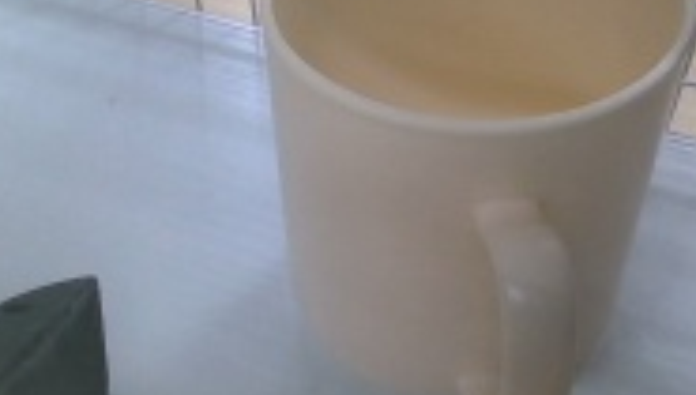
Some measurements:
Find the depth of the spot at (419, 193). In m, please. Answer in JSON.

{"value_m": 0.142}

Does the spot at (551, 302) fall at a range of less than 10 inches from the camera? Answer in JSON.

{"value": true}

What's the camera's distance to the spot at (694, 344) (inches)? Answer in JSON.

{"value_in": 8.1}

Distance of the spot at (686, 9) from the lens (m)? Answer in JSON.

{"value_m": 0.149}

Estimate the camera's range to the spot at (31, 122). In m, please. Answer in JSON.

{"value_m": 0.282}

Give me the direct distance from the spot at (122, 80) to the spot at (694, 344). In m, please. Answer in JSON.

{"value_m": 0.207}

